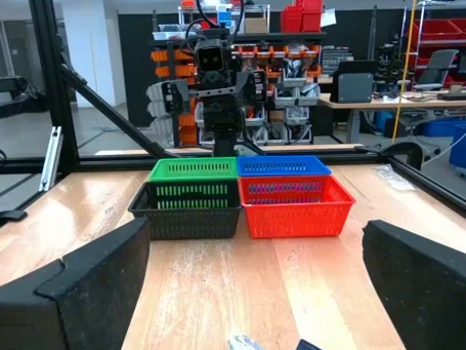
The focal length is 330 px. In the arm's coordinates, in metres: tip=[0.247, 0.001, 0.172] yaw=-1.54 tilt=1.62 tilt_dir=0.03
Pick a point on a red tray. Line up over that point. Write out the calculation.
Red tray: pixel (296, 206)
Where the gripper would land: below the image
Error right in the image: about 0.081 m
Error up in the image: about 0.298 m
Image right, in the arm's axes = (cos(yaw), sin(yaw)) = (cos(-1.54), sin(-1.54)) = (0.031, -1.000)
Image up, in the arm's axes = (-sin(yaw), cos(yaw)) = (1.000, 0.031)
Move = error right * image right + error up * image up = 0.081 * (0.031, -1.000) + 0.298 * (1.000, 0.031) = (0.301, -0.072) m
New position = tip + move = (0.247, 0.001) + (0.301, -0.072) = (0.548, -0.071) m
Distance to move = sqrt(0.301^2 + (-0.072)^2) = 0.309 m
Already lined up (within 0.02 m)? 0.309 >= 0.02, so no
